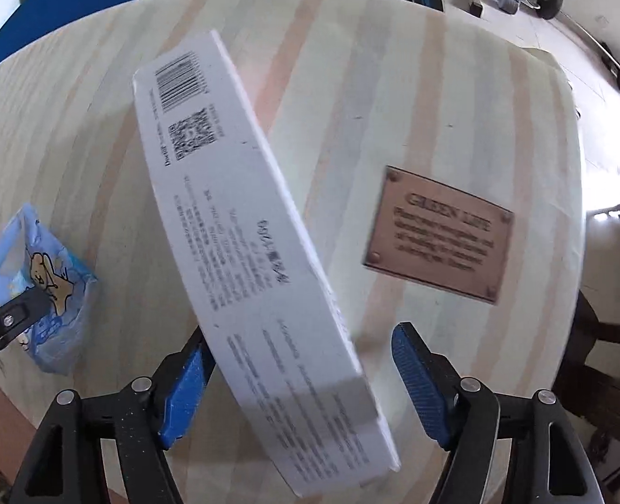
Pixel [306, 421] lies at roughly 93 millimeters from the camera.
Looking at pixel [315, 212] and pixel [255, 419], the camera sits closer to pixel [255, 419].
The distance between the lens and pixel [484, 91] is 154 millimeters.
The front-to-back separation from pixel [214, 273] back to pixel [227, 30] is 59 millimeters.
